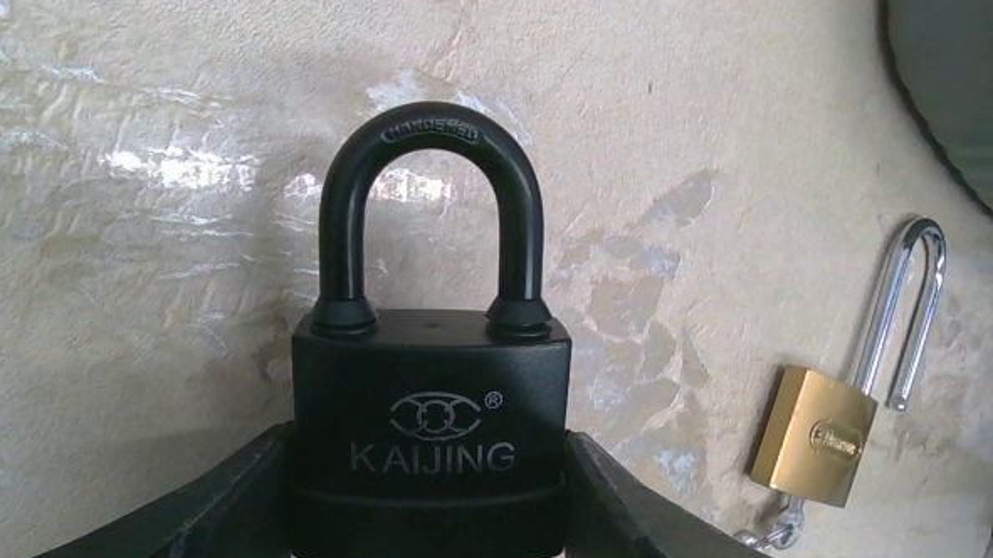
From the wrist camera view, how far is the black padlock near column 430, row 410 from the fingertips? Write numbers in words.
three centimetres
